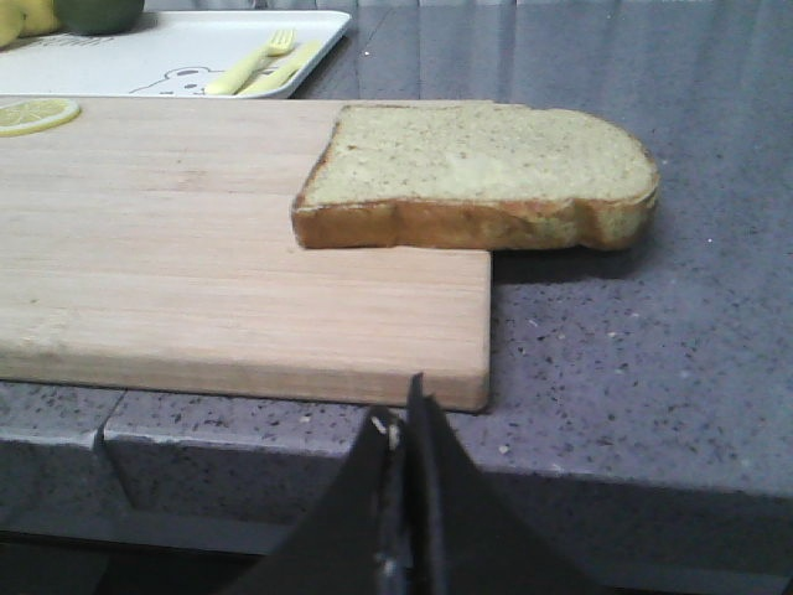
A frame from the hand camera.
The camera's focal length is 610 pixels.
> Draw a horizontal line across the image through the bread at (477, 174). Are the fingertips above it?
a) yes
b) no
b
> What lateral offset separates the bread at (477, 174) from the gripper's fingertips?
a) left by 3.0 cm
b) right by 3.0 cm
b
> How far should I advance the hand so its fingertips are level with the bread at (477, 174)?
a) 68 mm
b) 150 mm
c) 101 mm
b
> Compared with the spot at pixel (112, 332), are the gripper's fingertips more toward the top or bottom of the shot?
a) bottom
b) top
a
